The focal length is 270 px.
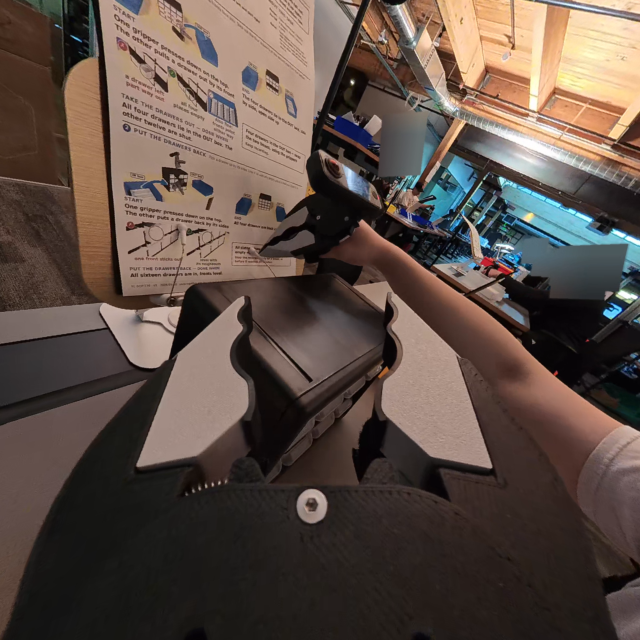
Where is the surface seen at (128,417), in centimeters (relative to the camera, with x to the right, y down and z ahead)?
(-5.1, 2.6, 7.2)

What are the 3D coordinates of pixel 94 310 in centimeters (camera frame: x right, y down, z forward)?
(-36.6, -1.6, 43.6)

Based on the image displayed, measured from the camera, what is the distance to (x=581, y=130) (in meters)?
4.255

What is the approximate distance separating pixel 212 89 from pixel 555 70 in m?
6.113

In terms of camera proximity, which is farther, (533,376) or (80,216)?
(533,376)

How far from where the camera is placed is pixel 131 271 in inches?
11.54

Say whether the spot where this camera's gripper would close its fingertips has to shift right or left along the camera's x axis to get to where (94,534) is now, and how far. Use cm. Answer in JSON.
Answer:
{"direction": "left", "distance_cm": 4.2}

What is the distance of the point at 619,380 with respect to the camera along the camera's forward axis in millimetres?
3712

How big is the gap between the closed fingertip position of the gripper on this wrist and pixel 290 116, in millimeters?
382

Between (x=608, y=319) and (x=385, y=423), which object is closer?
(x=385, y=423)

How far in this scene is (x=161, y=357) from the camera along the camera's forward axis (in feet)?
1.376

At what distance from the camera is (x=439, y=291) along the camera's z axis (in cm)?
39.1

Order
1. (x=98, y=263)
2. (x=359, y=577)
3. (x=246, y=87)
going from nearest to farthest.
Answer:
1. (x=359, y=577)
2. (x=98, y=263)
3. (x=246, y=87)

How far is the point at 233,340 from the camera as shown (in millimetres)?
99

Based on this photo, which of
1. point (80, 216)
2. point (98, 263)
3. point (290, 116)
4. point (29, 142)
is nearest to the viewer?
point (80, 216)

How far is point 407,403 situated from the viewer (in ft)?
0.244

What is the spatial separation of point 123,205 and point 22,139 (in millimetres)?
2460

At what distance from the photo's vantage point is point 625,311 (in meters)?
1.430

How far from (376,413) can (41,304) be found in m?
1.696

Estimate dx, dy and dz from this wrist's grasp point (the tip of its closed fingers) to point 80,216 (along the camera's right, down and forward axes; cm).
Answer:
(-22.5, -8.3, 10.0)

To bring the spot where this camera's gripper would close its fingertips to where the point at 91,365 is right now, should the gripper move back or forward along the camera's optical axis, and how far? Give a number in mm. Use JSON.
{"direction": "forward", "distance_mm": 212}

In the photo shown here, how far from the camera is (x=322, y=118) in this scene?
1.776 meters

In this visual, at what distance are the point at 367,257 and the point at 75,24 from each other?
209.15 inches

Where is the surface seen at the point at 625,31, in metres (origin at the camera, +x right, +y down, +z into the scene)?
(3.351, -3.164, 2.945)

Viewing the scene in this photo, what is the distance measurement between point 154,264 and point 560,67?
639.2cm

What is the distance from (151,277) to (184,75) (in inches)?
8.42

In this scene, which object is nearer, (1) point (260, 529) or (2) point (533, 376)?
(1) point (260, 529)
